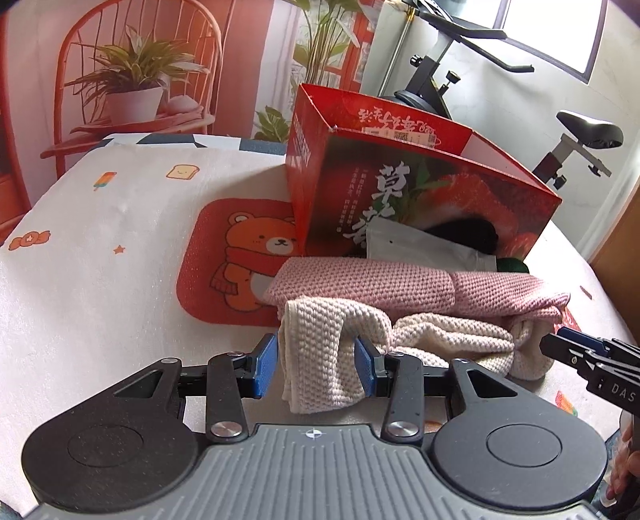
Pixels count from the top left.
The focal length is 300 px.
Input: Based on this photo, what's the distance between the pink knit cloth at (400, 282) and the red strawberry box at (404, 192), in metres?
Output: I get 0.083 metres.
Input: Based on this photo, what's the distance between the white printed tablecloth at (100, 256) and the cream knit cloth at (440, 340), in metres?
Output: I get 0.306 metres.
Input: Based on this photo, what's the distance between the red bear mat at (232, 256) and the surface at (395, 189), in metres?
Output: I get 0.158 metres.
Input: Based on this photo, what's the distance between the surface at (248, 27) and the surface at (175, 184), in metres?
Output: I get 0.536 metres.
